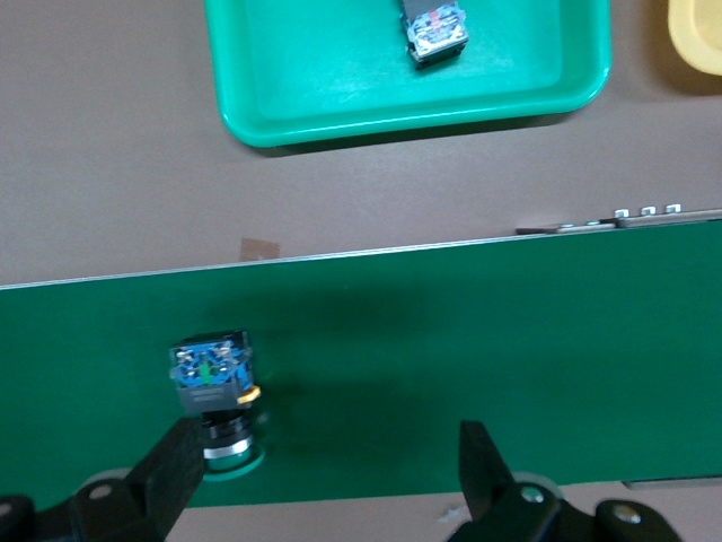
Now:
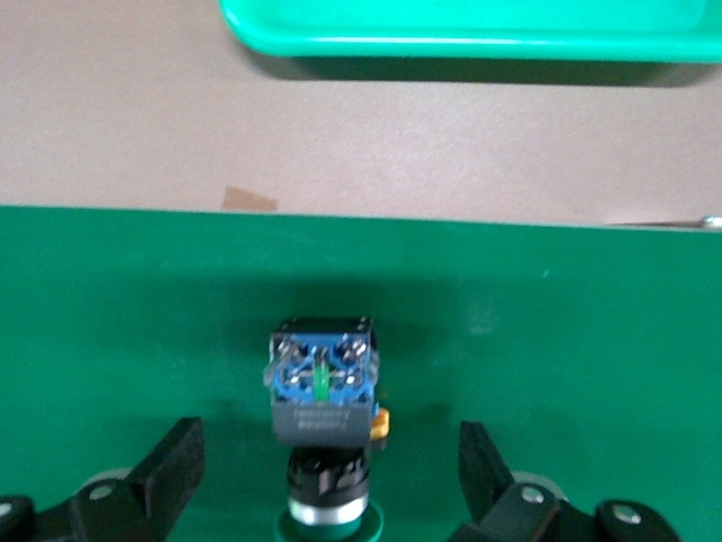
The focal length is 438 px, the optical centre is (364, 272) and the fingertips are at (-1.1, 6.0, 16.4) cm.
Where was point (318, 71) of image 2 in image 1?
[297, 149]
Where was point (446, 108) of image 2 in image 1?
[390, 162]
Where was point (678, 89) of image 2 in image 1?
[553, 126]
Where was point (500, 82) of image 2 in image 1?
[428, 138]
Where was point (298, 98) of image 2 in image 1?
[286, 170]
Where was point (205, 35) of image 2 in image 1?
[212, 134]
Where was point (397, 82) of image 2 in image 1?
[354, 149]
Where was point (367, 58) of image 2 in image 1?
[328, 139]
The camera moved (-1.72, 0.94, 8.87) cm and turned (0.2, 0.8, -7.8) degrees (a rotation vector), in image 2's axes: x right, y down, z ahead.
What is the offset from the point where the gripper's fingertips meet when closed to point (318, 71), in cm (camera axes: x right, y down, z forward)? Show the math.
In image 1: (297, 149)
Lens distortion: small
Without the rotation = (297, 149) rotated by (-0.2, -0.8, 7.8) degrees = (308, 142)
Disparity in y = 142 − 71 = 71 px
Pixels from centre = 142 − 272 = -130 px
Depth = (focal length × move down − pixels from centre × move ahead) / disparity = (438 × 0.94 − (-130) × 8.87) / 71 = (411.72 − (-1153.1)) / 71 = 1564.82 / 71 = 22.0 cm
Right of the camera = (x − centre x) × depth / focal length = (318 − 364) × 22.0 / 438 = -2.3 cm
Down from the camera = (y − centre y) × depth / focal length = (71 − 272) × 22.0 / 438 = -10.1 cm
Offset = (right, down, depth) − fingertips = (-2.3, -10.1, 22.0) − (-1.1, 6.0, 16.4) = (-1.2, -16.1, 5.6) cm
Between the fingers? no
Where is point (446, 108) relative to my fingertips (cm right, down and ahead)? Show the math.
In image 1: (390, 162)
Lens distortion: small
Without the rotation = (390, 162) rotated by (-0.2, -0.8, 7.8) degrees = (398, 168)
Disparity in y = 168 − 108 = 60 px
Pixels from centre = 168 − 272 = -104 px
Depth = (focal length × move down − pixels from centre × move ahead) / disparity = (438 × 0.94 − (-104) × 8.87) / 60 = (411.72 − (-922.48)) / 60 = 1334.2 / 60 = 22.2 cm
Right of the camera = (x − centre x) × depth / focal length = (446 − 364) × 22.2 / 438 = 4.2 cm
Down from the camera = (y − centre y) × depth / focal length = (108 − 272) × 22.2 / 438 = -8.3 cm
Offset = (right, down, depth) − fingertips = (4.2, -8.3, 22.2) − (-1.1, 6.0, 16.4) = (5.3, -14.3, 5.8) cm
Between the fingers? no
